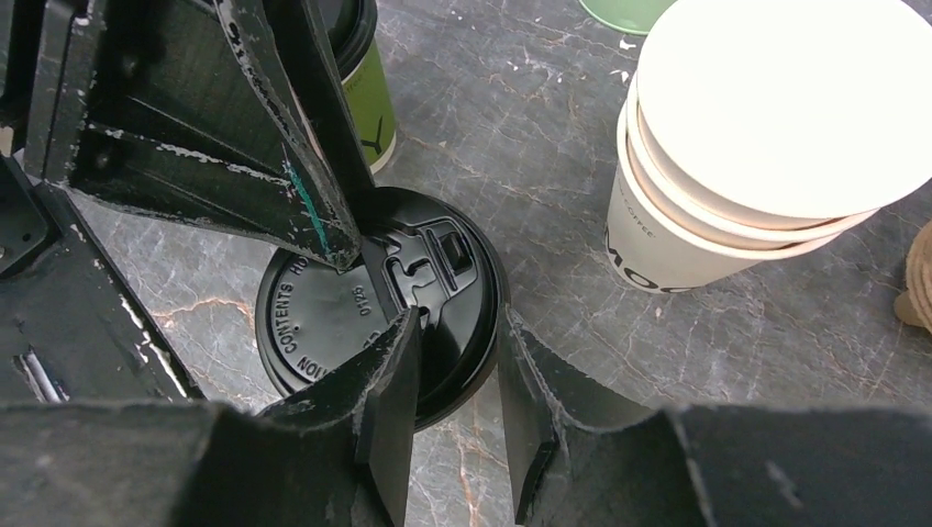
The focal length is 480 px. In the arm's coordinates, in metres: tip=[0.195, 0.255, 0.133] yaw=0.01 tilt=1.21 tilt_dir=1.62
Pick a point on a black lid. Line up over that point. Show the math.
Black lid: at (429, 266)
Going straight down, the gripper lands at: (459, 320)
Error right in the picture ≈ -0.011 m
Error up in the picture ≈ 0.018 m
Picture right, in the arm's axes = (cos(yaw), sin(yaw)) = (cos(0.01), sin(0.01)) = (1.000, 0.010)
Picture up, in the arm's axes = (-sin(yaw), cos(yaw)) = (-0.010, 1.000)
Move = error right × picture right + error up × picture up = -0.011 × (1.000, 0.010) + 0.018 × (-0.010, 1.000) = (-0.011, 0.018) m
Target = tip + move = (0.195, 0.255) + (-0.011, 0.018) = (0.184, 0.273) m
Distance to move = √((-0.011)² + 0.018²) = 0.021 m
Lined up already (within 0.02 m)? 0.021 ≥ 0.02, so no
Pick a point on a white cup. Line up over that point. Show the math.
White cup: at (665, 258)
Going straight down, the gripper lands at: (459, 320)
Error right in the picture ≈ 0.082 m
Error up in the picture ≈ 0.034 m
Picture right, in the arm's axes = (cos(yaw), sin(yaw)) = (cos(0.01), sin(0.01)) = (1.000, 0.010)
Picture up, in the arm's axes = (-sin(yaw), cos(yaw)) = (-0.010, 1.000)
Move = error right × picture right + error up × picture up = 0.082 × (1.000, 0.010) + 0.034 × (-0.010, 1.000) = (0.082, 0.035) m
Target = tip + move = (0.195, 0.255) + (0.082, 0.035) = (0.277, 0.290) m
Distance to move = √(0.082² + 0.035²) = 0.089 m
Lined up already (within 0.02 m)? 0.089 ≥ 0.02, so no
